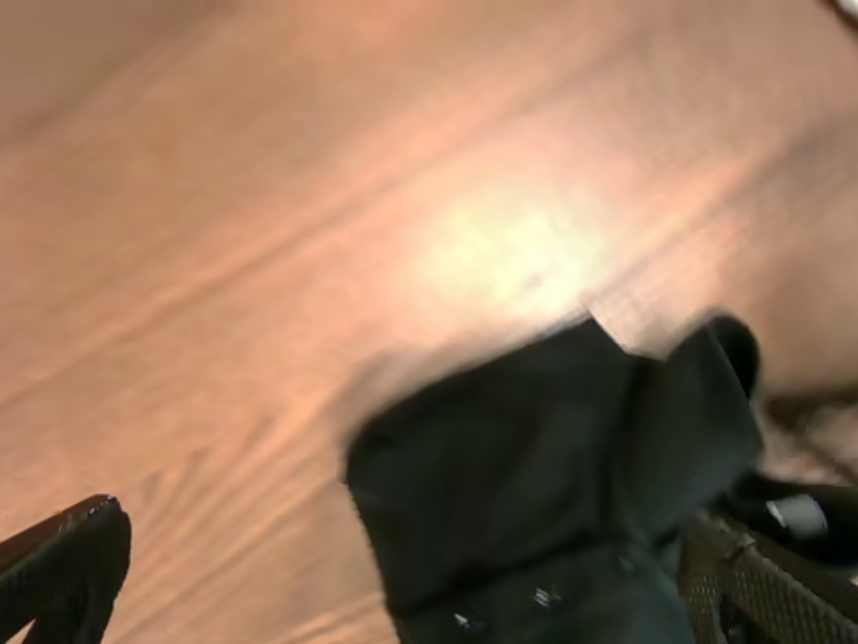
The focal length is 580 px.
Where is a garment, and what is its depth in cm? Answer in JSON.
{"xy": [551, 474], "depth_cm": 28.9}
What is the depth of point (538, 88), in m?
0.335
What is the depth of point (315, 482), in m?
0.342
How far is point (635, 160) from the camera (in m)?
0.324
